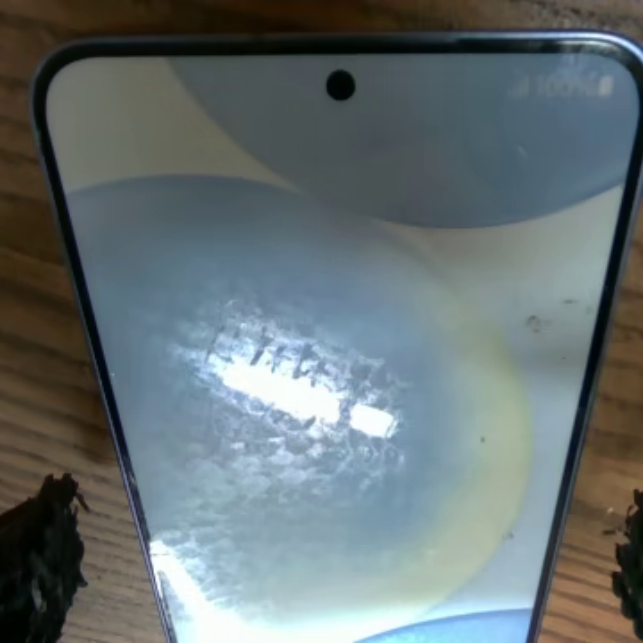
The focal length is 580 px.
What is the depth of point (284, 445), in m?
0.096
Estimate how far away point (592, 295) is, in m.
0.083
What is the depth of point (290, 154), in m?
0.073
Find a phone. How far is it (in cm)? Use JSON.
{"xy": [347, 199], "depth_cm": 7.6}
